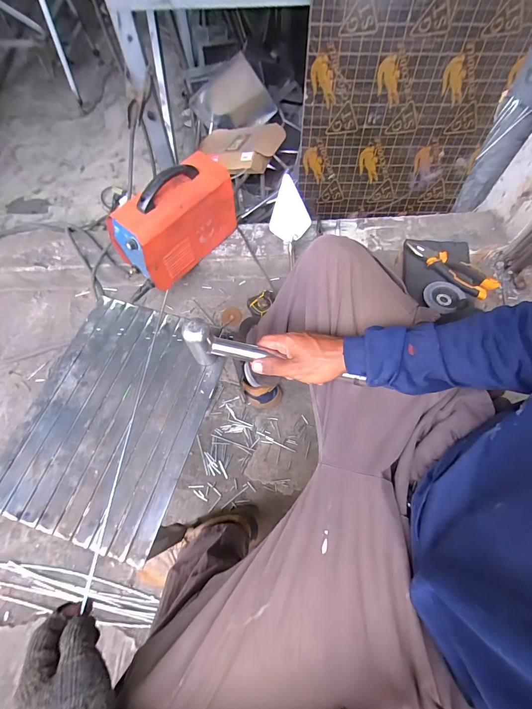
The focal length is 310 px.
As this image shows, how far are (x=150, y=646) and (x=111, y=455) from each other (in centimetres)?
22.1

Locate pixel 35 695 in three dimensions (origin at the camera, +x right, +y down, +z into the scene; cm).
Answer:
(-19.6, 28.9, 26.3)

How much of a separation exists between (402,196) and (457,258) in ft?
1.66

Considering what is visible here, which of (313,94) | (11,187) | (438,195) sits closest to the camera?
(313,94)

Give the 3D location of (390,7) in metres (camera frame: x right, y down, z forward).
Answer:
(0.285, -0.797, 0.713)

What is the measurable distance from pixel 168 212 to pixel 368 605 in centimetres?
81.6

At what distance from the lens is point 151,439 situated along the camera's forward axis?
44.5 cm

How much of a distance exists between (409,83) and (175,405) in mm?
1004

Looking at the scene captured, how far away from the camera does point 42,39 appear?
175.9cm

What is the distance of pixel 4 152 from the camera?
5.581 feet

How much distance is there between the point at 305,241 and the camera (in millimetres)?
993

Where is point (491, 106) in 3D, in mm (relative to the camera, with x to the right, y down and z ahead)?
(622, -684, 856)

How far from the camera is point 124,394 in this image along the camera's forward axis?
475 millimetres

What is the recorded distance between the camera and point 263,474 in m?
0.79

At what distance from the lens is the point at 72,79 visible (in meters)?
1.78

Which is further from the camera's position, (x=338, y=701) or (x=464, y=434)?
(x=464, y=434)

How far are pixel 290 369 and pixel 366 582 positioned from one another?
250mm

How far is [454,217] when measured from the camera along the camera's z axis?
1027 mm

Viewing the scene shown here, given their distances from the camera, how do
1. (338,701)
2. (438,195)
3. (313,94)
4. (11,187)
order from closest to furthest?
(338,701) → (313,94) → (438,195) → (11,187)

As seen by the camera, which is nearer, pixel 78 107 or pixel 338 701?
pixel 338 701

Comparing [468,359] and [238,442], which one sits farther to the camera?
[238,442]

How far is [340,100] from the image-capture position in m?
0.84

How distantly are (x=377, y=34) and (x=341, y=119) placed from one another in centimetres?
17.5
